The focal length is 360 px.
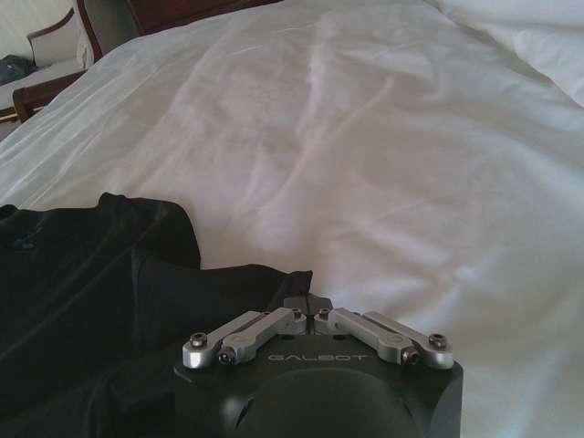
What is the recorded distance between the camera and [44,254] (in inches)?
15.02

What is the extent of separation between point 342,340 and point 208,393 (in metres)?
0.056

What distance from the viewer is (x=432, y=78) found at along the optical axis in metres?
0.442

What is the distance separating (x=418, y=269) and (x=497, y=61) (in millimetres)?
358

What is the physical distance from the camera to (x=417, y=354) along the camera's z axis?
0.120 metres

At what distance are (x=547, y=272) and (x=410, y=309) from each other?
0.307 ft

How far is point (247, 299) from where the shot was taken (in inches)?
10.54

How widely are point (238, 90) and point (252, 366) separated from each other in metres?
0.558

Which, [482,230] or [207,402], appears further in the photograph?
[482,230]

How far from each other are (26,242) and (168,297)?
0.237 m

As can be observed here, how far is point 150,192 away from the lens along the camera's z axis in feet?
1.411

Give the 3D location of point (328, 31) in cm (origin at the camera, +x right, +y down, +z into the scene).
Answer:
(8.0, -38.0, 70.6)

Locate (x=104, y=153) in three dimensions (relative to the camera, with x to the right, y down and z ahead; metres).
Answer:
(-0.286, -0.107, 0.553)

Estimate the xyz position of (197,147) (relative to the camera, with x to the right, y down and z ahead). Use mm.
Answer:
(-123, -102, 486)

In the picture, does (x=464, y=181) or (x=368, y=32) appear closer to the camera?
(x=464, y=181)

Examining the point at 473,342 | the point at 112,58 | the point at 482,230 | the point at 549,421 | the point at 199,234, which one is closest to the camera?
the point at 549,421

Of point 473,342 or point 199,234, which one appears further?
point 199,234

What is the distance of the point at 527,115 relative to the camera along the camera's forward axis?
360mm

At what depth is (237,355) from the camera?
121 millimetres

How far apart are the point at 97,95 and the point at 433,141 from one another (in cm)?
78.0

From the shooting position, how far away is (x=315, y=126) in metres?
0.438

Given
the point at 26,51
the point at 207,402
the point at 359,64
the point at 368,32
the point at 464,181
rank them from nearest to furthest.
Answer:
the point at 207,402 < the point at 464,181 < the point at 359,64 < the point at 368,32 < the point at 26,51

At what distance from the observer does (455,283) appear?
245mm
